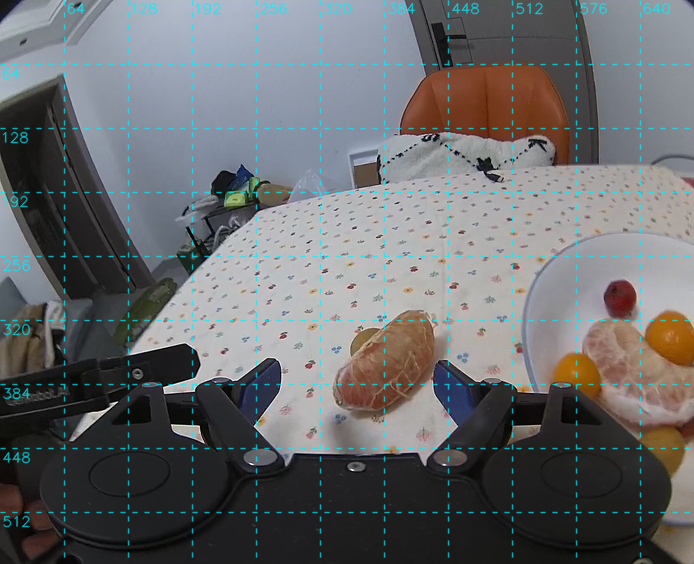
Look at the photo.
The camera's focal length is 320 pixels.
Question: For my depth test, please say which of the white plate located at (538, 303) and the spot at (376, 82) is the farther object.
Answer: The spot at (376, 82).

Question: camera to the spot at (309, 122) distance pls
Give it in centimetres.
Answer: ~154.7 cm.

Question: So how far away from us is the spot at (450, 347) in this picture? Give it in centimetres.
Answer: ~19.7 cm.

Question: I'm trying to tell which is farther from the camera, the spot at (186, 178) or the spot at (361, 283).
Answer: The spot at (186, 178).

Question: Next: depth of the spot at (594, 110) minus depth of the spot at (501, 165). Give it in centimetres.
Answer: ~45.3 cm.

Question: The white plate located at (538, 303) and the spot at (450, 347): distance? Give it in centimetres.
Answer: ~6.3 cm.

